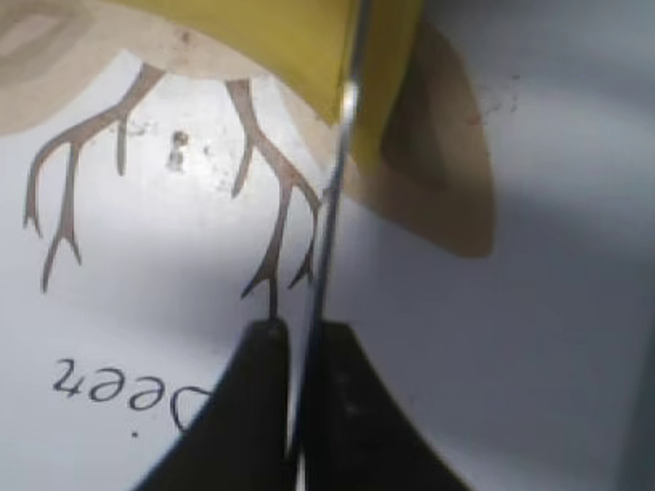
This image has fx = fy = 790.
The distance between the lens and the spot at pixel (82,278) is 16.4 centimeters.
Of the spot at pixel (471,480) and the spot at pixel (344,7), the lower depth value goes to the spot at pixel (344,7).
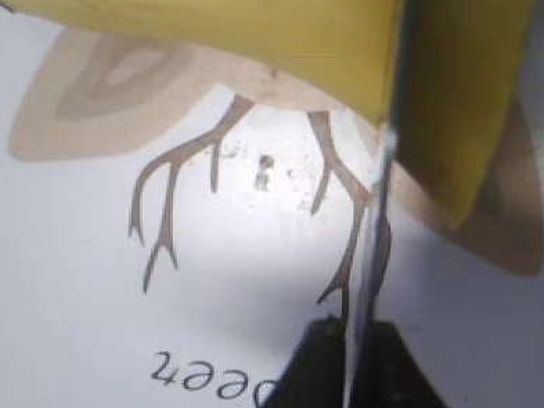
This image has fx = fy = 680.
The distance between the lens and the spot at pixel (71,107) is 17.4 centimeters.
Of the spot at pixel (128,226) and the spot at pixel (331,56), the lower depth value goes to the spot at pixel (331,56).
